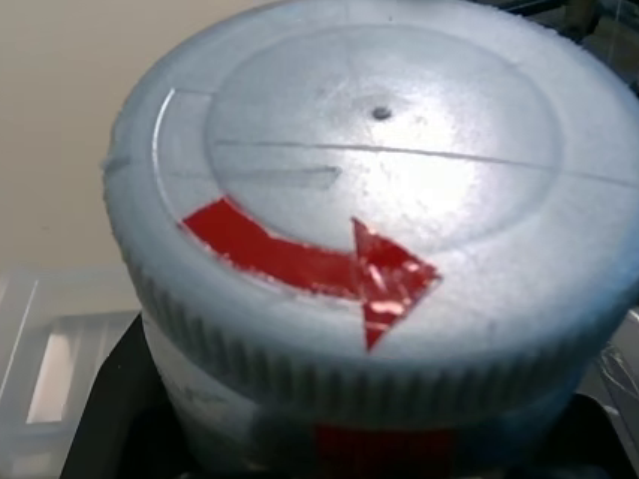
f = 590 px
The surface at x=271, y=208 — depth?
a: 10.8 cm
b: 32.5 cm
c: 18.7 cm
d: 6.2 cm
d
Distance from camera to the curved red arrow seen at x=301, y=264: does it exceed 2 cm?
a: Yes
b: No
a
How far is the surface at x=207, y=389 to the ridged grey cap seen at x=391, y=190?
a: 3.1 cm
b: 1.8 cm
a
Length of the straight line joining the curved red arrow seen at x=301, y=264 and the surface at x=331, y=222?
0.6 cm.
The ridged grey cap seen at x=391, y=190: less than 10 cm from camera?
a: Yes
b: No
a
